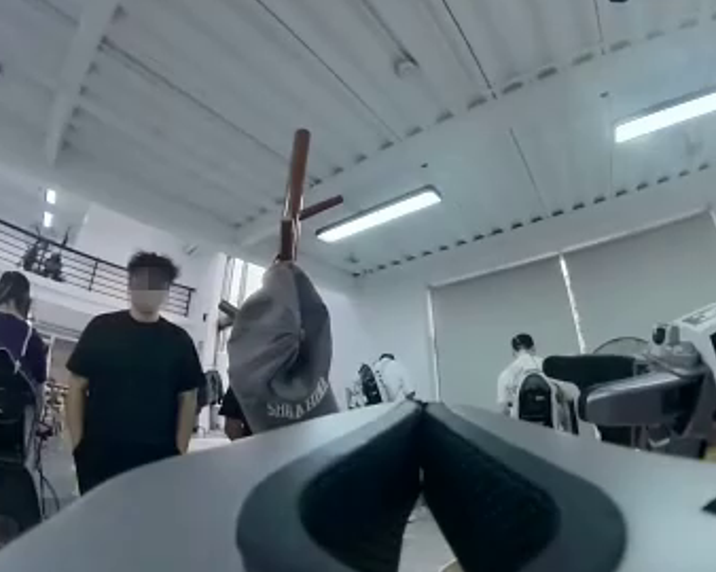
**Is the point at (352, 278) further back in the scene than the coat stand @ (299, 155)?**
yes

**the camera and the point at (255, 134) less than 100 cm apart?**
no

**Range to the point at (505, 64)? Answer in cm. Tell me briefly.**
About 147 cm.

**From this vantage point, how far off is the point at (428, 323)? Answer in cm. Tell me briefly.**
402 cm from the camera.

**How far back from the lens is the point at (291, 119)? Answer in cm. Tell me briefly.**
The point at (291, 119) sits about 199 cm away.

**What's the as-the-crow-flies distance from the coat stand @ (299, 155) to the point at (352, 278)? Answer in cm. Tell me briefly.**
Somewhere around 402 cm.

**Give me the depth of the point at (585, 320). Answer in cm. Tell me briefly.**
Depth: 291 cm.

**Give me the depth of the point at (181, 208). Answer in cm. Tell me briefly.**
About 298 cm.

